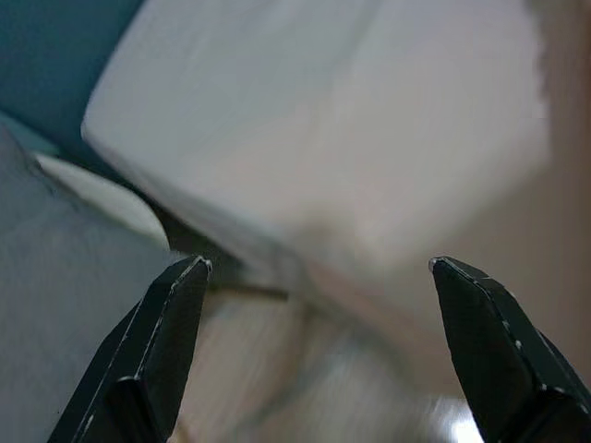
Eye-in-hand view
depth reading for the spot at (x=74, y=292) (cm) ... 33.1
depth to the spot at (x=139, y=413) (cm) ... 7.2
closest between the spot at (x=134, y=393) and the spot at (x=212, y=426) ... spot at (x=134, y=393)
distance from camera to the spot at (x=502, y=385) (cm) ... 7.5
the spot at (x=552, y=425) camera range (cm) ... 6.7
